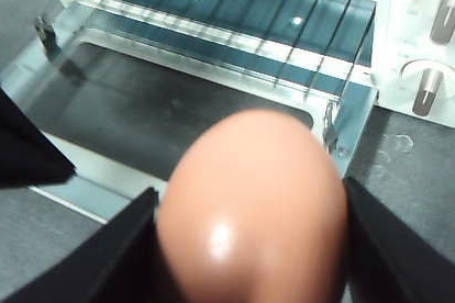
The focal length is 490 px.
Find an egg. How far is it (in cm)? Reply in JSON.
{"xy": [252, 221], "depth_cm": 8.9}
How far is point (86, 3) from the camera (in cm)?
44.5
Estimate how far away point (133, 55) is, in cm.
46.2
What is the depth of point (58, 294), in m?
0.074
